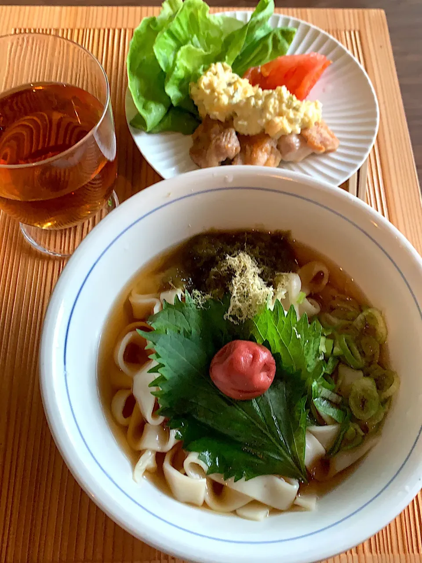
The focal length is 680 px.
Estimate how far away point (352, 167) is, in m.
0.451
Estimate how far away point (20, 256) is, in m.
0.415
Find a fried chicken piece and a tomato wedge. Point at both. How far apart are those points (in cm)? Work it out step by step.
Fried chicken piece: pixel (307, 143), depth ≈ 45.8 cm
Tomato wedge: pixel (289, 73), depth ≈ 47.5 cm
Gap in the image plane ≈ 5.3 cm
Depth gap = 47.5 - 45.8 = 1.7 cm
Total distance = √(gap in the image plane² + depth gap²) = √(5.3² + 1.7²) = 5.6 cm
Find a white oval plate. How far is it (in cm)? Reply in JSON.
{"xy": [329, 91], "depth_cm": 48.9}
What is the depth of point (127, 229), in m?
0.342
